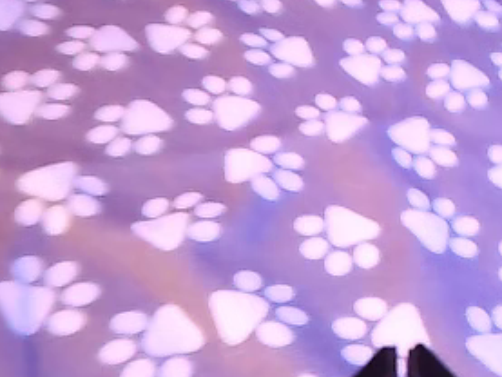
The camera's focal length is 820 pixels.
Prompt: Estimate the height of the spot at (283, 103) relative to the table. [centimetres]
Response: 0 cm

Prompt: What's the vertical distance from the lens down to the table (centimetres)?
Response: 25 cm

